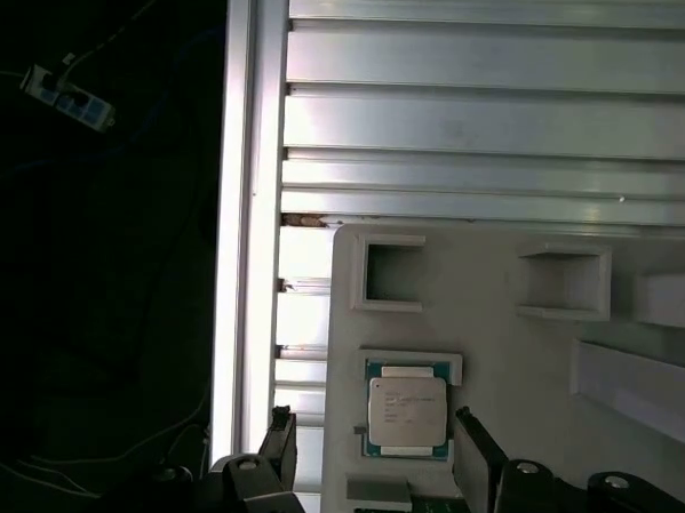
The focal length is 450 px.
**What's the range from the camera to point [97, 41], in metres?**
1.118

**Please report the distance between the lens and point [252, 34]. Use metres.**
0.279

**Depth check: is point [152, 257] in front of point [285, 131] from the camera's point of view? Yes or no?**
No

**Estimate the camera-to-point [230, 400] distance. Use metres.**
0.268

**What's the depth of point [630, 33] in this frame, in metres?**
0.274

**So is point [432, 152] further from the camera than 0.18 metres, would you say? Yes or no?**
Yes

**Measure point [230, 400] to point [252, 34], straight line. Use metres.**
0.222

